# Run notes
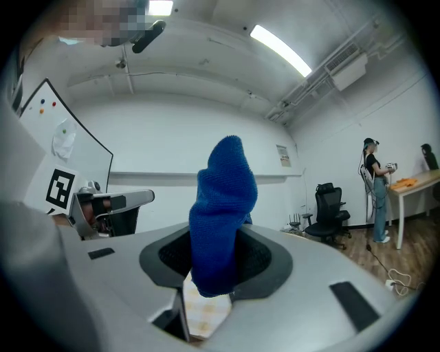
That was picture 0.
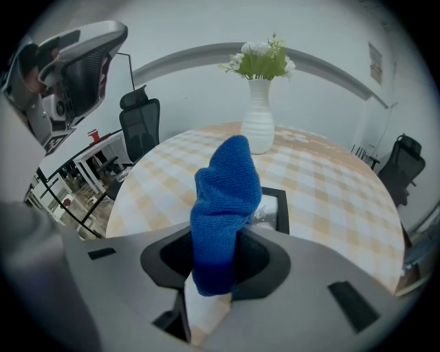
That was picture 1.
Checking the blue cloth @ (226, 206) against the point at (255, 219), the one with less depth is the blue cloth @ (226, 206).
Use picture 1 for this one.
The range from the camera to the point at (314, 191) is 0.16 m.
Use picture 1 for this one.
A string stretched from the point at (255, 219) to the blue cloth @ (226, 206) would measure 0.09 m.
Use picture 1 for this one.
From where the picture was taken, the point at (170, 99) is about 1.05 m away.
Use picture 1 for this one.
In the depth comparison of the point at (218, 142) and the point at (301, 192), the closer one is the point at (301, 192).
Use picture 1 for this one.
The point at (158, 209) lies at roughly 0.17 m from the camera.
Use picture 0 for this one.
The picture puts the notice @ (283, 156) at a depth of 2.16 m.
